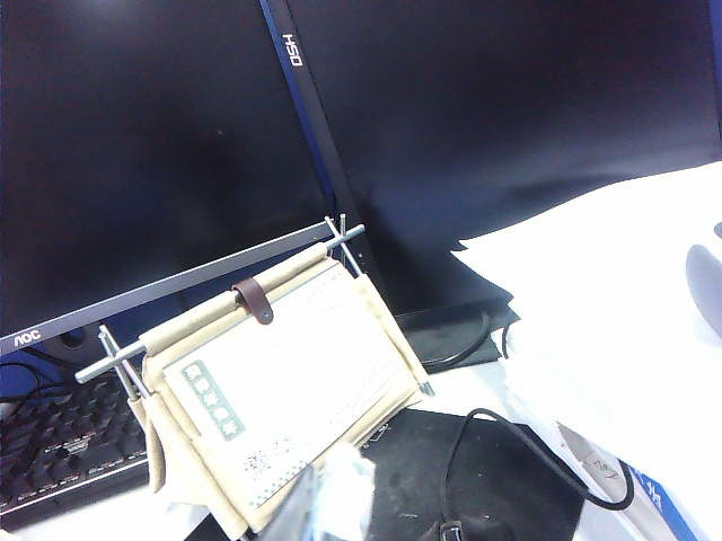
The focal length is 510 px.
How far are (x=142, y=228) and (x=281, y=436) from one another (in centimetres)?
25.2

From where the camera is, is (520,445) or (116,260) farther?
(116,260)

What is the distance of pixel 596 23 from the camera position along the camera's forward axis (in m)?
0.401

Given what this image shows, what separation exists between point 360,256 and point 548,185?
0.186 meters

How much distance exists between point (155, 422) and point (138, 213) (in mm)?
225

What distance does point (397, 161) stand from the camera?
1.550ft

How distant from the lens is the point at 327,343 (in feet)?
1.336

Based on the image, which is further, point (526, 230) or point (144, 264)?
point (144, 264)

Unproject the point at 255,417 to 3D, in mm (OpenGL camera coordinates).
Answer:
(-79, -105, -363)

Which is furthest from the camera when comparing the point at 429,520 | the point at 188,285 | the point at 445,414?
the point at 188,285

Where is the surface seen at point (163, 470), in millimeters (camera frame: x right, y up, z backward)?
(-144, -142, -363)

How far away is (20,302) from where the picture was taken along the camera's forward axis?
1.567ft

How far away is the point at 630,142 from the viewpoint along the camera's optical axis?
43.1 centimetres

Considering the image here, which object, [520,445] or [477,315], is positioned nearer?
[520,445]

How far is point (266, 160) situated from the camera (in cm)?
49.9

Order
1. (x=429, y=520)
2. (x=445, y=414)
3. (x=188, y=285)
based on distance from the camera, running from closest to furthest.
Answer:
(x=429, y=520) < (x=445, y=414) < (x=188, y=285)

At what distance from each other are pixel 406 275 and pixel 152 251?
24.9 cm

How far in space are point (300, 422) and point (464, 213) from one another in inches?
9.44

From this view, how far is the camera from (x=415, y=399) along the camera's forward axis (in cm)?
43.7

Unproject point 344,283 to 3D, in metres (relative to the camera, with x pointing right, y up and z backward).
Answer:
(-0.019, -0.012, -0.433)

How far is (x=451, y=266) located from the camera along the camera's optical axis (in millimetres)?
507

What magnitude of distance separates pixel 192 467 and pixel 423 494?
153 mm

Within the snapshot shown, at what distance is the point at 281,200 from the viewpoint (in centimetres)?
51.2
